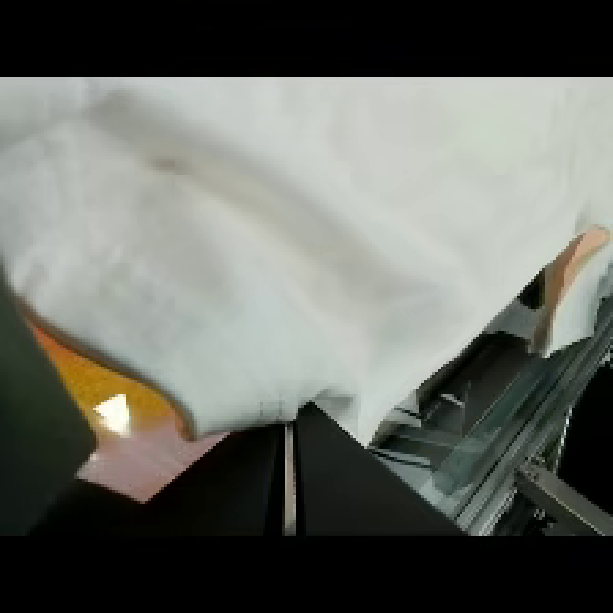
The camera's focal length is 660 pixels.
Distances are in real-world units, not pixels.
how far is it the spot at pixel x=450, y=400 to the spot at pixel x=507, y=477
Straight line: 13.1 centimetres.

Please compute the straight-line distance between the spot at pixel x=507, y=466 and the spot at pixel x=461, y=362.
Roughly 12.6 centimetres in a straight line.

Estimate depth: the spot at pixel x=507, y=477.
Close to 51.9 centimetres.

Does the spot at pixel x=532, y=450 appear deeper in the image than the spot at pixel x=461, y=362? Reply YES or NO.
YES

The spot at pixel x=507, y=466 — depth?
52.4 centimetres, roughly.

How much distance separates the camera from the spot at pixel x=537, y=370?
Depth: 53.8 centimetres.

